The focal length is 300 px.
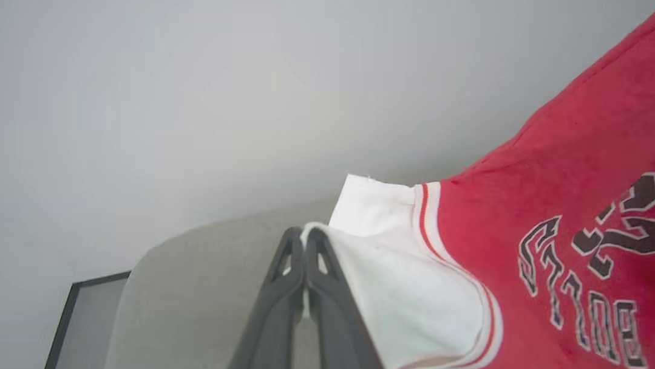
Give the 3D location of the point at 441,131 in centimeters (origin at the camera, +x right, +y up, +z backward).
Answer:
(21.1, 9.9, -57.3)

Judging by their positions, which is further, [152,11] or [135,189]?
[135,189]

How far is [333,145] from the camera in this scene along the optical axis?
1.800 feet

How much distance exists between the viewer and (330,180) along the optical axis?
0.614 m

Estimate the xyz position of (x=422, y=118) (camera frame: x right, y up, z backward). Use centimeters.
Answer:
(16.8, 11.5, -54.3)

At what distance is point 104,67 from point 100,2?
0.264 ft

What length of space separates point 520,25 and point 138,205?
2.343 ft

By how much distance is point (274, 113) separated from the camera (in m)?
0.479

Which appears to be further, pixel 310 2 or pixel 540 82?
pixel 540 82

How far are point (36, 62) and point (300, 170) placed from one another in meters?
0.409

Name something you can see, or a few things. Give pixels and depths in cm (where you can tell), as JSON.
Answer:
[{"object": "plain pale wall", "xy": [165, 96], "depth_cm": 42.1}, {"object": "white sleeve", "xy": [407, 278]}]

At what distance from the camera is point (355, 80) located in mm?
465

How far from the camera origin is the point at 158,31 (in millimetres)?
361

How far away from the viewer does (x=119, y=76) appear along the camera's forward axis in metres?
0.388

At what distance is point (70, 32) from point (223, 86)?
18.8 cm

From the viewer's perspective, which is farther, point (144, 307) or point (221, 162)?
point (221, 162)

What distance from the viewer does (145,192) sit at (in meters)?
0.539

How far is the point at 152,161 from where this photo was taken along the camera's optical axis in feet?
1.618
